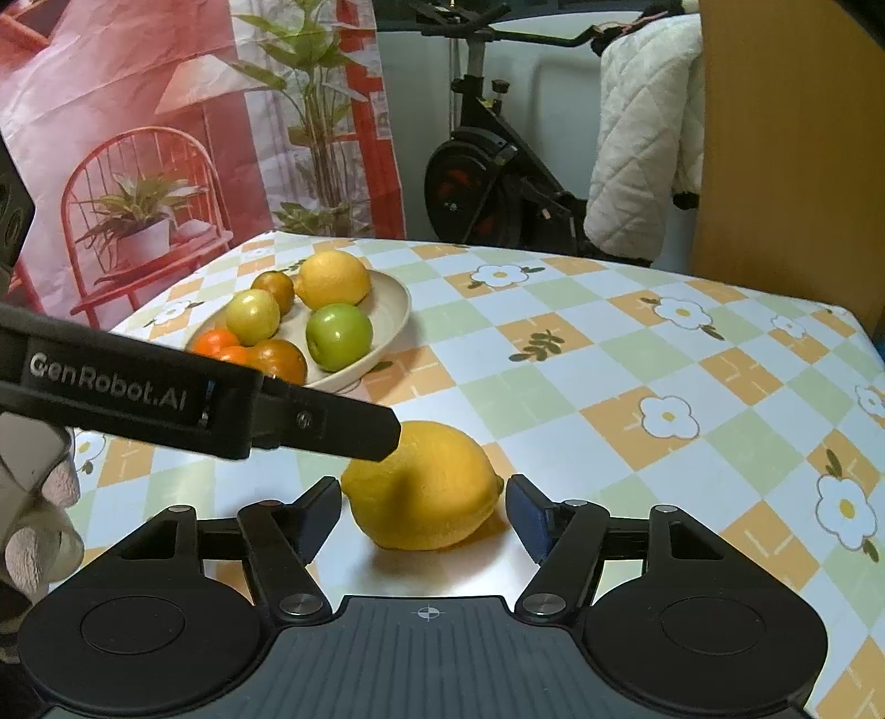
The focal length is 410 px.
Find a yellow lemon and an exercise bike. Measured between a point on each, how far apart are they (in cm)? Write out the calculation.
Yellow lemon: at (423, 487), depth ~ 13.7 cm
Exercise bike: at (498, 183), depth ~ 109.6 cm
Difference in the image plane ~ 67.0 cm
Depth difference = 109.6 - 13.7 = 95.9 cm
Total distance = sqrt(difference in the image plane**2 + depth difference**2) = sqrt(67.0**2 + 95.9**2) = 117.0 cm
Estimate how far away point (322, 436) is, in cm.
11.1
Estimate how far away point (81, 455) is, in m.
0.257
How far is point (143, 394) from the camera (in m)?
0.064
